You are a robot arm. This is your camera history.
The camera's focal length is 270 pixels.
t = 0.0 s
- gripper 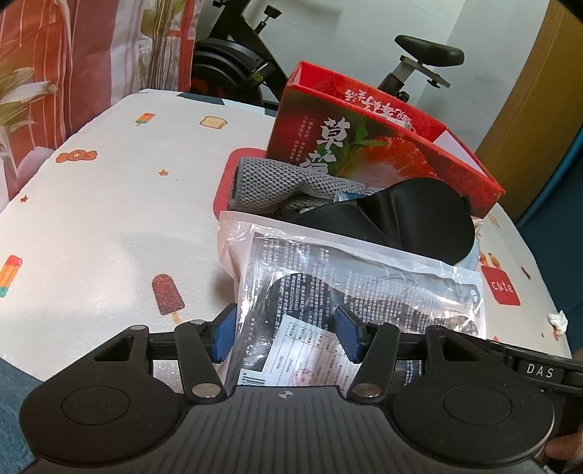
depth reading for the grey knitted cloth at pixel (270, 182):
246 mm
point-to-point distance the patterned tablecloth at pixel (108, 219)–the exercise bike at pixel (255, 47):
780 mm
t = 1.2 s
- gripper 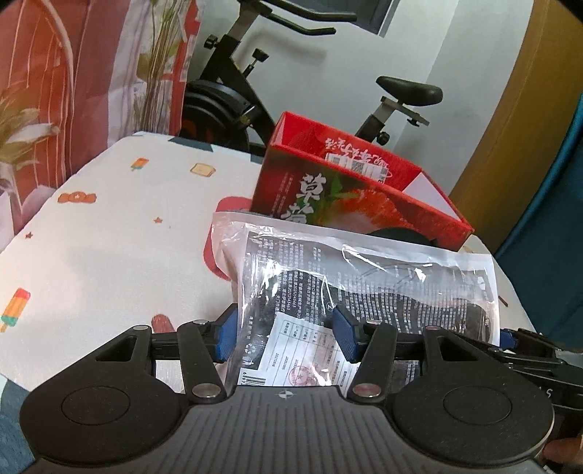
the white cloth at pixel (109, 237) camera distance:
271 mm
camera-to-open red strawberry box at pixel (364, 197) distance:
310 mm
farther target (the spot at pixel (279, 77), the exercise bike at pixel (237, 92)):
The spot at pixel (279, 77)
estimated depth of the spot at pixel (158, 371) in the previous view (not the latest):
151 mm
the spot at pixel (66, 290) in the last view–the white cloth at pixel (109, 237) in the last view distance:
89 mm
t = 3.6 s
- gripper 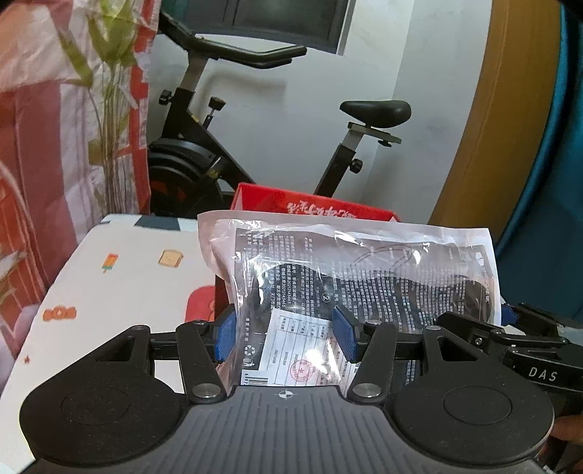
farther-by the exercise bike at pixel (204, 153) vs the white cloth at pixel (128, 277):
448 mm
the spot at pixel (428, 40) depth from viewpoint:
715 mm
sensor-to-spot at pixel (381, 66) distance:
949 mm
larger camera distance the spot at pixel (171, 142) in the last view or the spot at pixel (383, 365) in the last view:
The spot at pixel (171, 142) in the last view
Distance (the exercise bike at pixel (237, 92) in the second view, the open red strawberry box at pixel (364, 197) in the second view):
728 mm
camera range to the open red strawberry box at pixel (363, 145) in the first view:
265 mm
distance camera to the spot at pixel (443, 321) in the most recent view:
161 mm
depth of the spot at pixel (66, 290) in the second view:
200 mm
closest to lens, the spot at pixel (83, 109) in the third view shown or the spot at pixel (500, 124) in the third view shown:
The spot at pixel (83, 109) in the third view shown
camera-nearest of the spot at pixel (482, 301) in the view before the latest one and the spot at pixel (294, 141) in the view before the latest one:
The spot at pixel (482, 301) in the view before the latest one
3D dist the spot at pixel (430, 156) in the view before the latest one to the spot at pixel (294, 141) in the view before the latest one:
685 mm
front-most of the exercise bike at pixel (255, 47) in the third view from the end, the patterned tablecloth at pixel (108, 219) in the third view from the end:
The patterned tablecloth
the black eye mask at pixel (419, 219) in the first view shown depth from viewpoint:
219 mm
